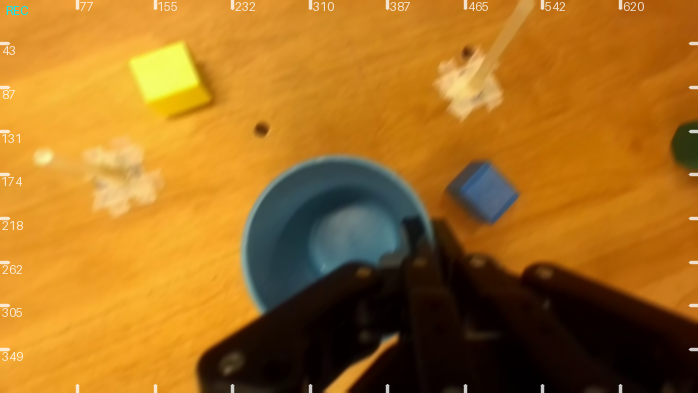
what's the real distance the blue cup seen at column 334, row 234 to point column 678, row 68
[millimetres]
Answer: 304
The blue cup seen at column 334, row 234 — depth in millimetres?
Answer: 222
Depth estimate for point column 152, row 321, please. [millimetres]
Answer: 277
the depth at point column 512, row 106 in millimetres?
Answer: 298
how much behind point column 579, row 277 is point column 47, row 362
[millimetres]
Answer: 152
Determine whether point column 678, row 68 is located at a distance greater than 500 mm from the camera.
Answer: No
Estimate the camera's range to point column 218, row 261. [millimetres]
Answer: 279
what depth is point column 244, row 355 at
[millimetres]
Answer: 87
